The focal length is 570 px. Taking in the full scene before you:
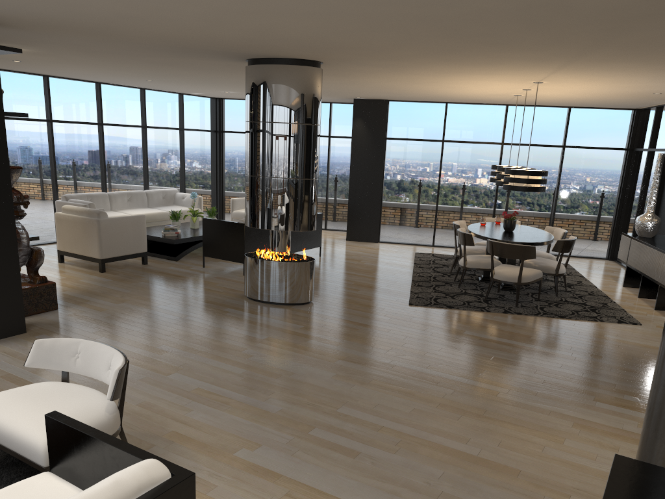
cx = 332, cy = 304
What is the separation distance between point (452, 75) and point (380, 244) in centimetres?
481

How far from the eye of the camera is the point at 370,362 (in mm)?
5181

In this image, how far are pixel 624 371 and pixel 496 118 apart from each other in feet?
22.3

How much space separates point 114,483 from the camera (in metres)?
1.84

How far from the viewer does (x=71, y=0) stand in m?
3.91

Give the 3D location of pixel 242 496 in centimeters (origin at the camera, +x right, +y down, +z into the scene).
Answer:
(-49, 105, 314)

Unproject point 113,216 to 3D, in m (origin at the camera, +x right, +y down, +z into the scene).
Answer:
(-3.74, -1.51, 9.81)

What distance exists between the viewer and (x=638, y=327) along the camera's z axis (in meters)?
6.66

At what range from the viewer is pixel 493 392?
4655 mm

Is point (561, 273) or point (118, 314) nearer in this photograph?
point (118, 314)

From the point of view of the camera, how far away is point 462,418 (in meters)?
4.19

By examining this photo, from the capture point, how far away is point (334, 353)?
5347 mm

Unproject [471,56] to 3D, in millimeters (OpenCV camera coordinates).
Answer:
(1310, -2334, 5392)

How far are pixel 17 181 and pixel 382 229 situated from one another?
21.5ft

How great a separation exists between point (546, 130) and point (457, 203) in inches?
80.5

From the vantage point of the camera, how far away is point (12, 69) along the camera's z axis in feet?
28.6

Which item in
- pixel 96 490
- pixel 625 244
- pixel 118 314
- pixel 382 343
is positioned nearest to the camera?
pixel 96 490

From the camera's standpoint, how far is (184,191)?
12264 millimetres

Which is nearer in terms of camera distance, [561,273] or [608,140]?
[561,273]

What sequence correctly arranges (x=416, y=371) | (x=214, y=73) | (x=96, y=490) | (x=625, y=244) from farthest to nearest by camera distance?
(x=625, y=244), (x=214, y=73), (x=416, y=371), (x=96, y=490)

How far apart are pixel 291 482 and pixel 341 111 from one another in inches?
408

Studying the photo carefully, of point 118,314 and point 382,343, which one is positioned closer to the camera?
point 382,343

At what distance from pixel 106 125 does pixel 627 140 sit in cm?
946
